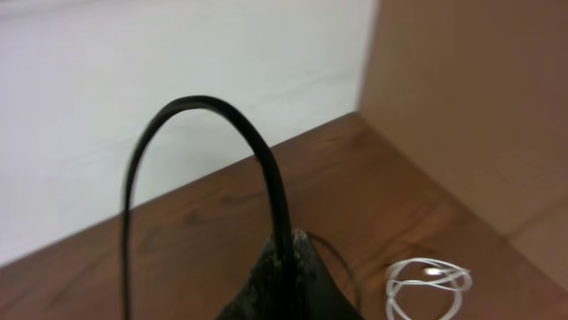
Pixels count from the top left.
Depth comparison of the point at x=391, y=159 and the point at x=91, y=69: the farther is the point at x=391, y=159.
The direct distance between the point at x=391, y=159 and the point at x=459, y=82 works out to 0.225 m.
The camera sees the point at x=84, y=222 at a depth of 0.510 m.
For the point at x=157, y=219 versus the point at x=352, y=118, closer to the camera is the point at x=157, y=219.
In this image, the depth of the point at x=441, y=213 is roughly 0.552 m.
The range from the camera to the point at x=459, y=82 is 0.465 m.
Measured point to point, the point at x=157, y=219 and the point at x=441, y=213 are 0.545 m apart.
